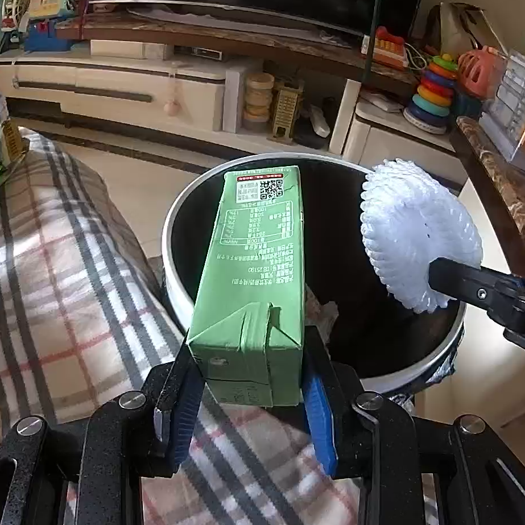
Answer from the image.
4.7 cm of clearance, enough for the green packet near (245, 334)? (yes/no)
yes

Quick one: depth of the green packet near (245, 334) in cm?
about 9.0 cm

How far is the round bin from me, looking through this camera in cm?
about 24.5 cm

